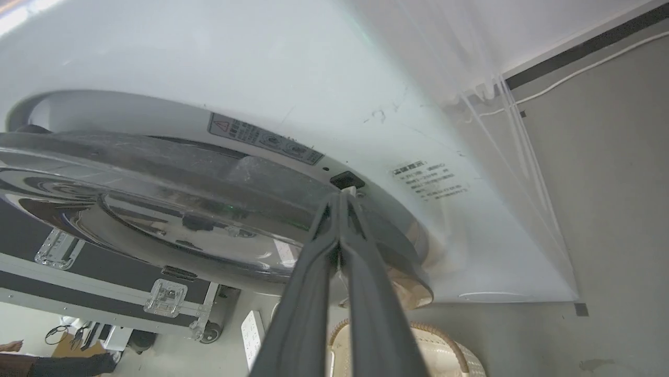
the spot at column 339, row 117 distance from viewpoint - 13 cm
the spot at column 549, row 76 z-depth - 63 cm
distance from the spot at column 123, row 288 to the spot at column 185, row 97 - 112 cm
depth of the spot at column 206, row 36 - 10 cm
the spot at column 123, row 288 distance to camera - 91 cm
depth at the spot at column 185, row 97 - 13 cm
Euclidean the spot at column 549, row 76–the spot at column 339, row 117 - 78 cm
